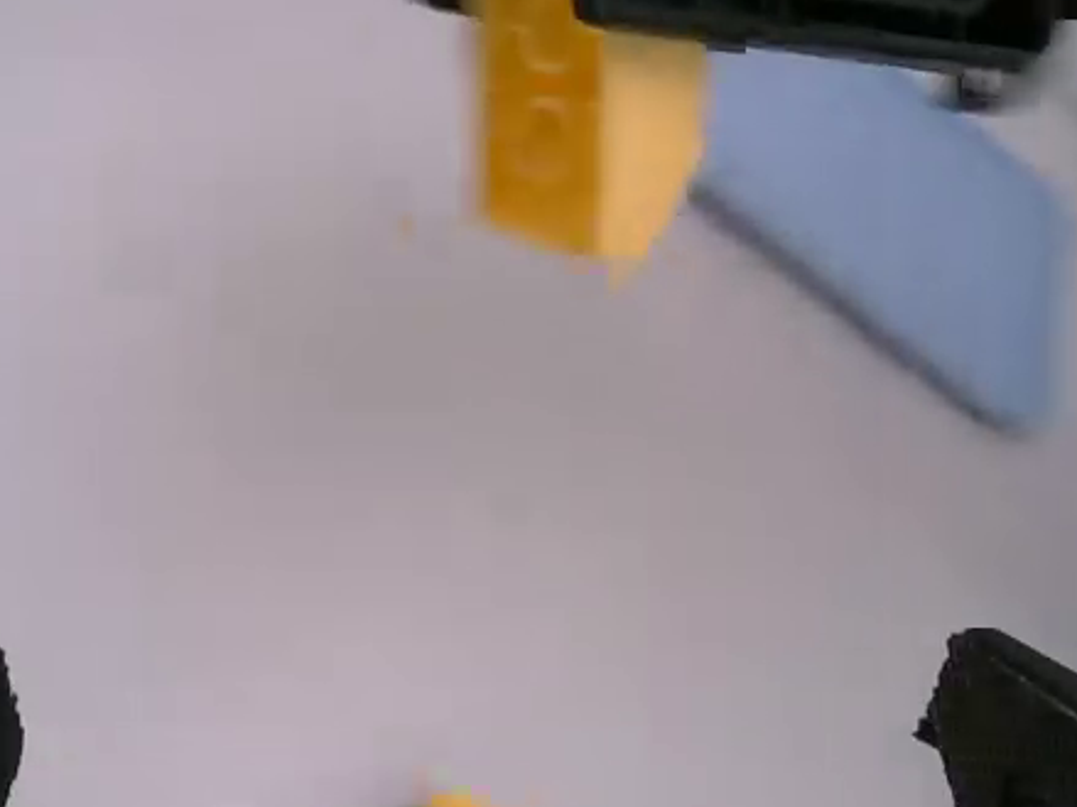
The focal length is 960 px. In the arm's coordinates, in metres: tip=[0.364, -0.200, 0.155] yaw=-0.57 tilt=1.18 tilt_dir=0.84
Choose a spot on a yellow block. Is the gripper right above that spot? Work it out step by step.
Yellow block: at (563, 114)
Going straight down, the gripper lands: below the image
Error right in the image ≈ 0.009 m
Error up in the image ≈ 0.083 m
Image right, in the arm's axes = (cos(yaw), sin(yaw)) = (cos(-0.57), sin(-0.57)) = (0.842, -0.540)
Image up, in the arm's axes = (-sin(yaw), cos(yaw)) = (0.540, 0.842)
Move = error right * image right + error up * image up = 0.009 * (0.842, -0.540) + 0.083 * (0.540, 0.842) = (0.052, 0.065) m
New position = tip + move = (0.364, -0.200) + (0.052, 0.065) = (0.416, -0.135) m
Distance to move = sqrt(0.052^2 + 0.065^2) = 0.083 m
Lined up (within 0.02 m)? 0.083 >= 0.02, so no
